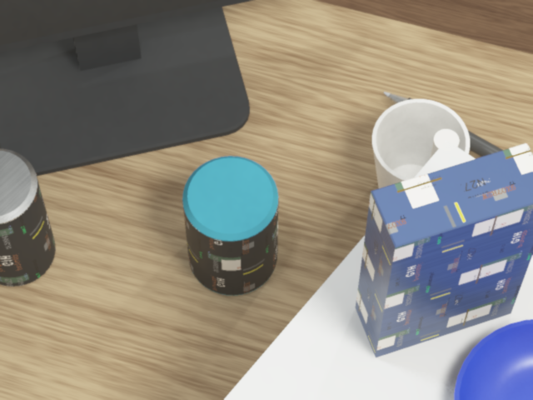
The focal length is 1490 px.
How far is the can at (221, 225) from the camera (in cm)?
116.6
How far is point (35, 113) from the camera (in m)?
1.296
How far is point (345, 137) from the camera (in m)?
1.297
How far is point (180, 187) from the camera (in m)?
1.274
